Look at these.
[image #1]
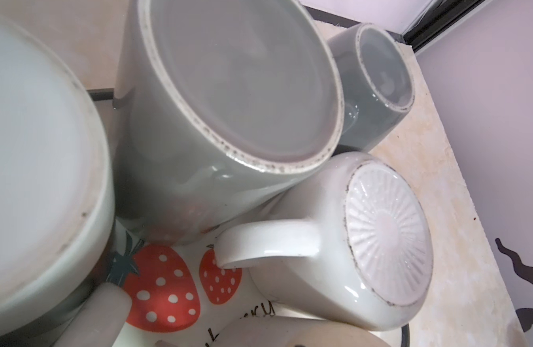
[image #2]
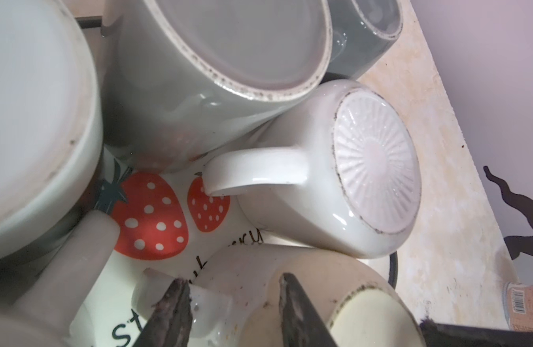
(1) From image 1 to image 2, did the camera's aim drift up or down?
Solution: down
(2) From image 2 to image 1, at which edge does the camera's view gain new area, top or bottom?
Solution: top
